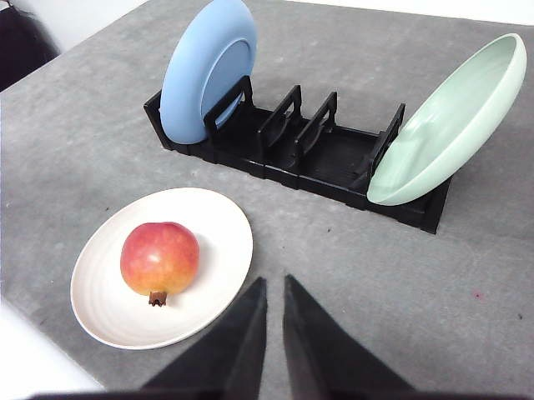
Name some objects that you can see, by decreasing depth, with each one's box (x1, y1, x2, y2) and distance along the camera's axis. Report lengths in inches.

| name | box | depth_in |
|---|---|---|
| black dish rack | [144, 76, 451, 233] | 20.1 |
| blue plate | [160, 0, 257, 144] | 16.9 |
| light green plate | [367, 33, 526, 206] | 16.0 |
| white plate | [71, 188, 253, 349] | 16.0 |

